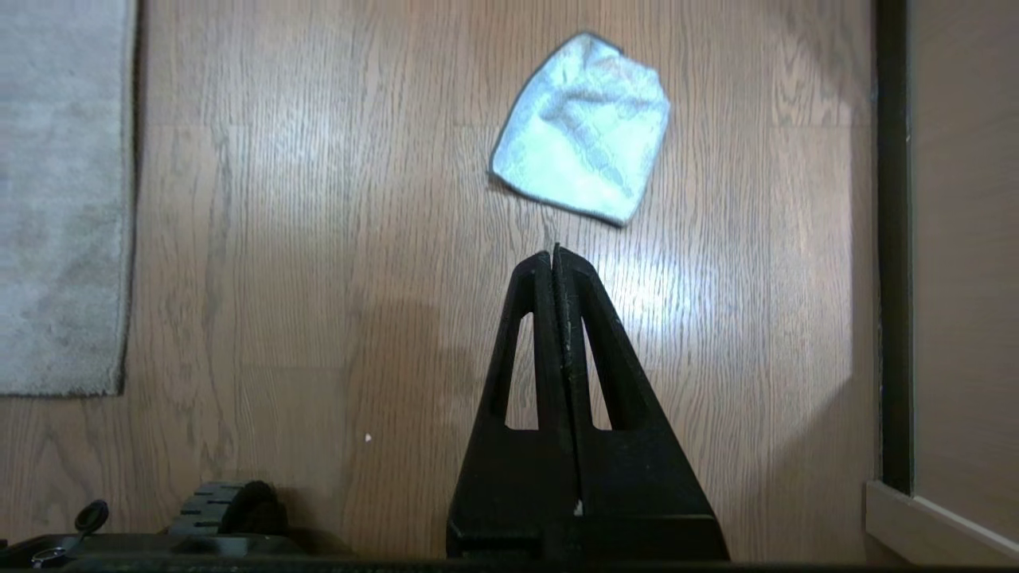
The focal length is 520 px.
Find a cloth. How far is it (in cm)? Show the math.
Pixel: (584, 128)
Opposite edges: (554, 206), (619, 50)
Apparent size = √((619 - 554)² + (206 - 50)²) = 169 px
Real size ≈ 20.0 cm
Distance from the camera = focal length · real size / apparent size = 520 · 20.0 / 169 = 61.5 cm
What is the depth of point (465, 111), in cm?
62.7
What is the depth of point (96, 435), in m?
0.620
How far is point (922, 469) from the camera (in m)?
0.510
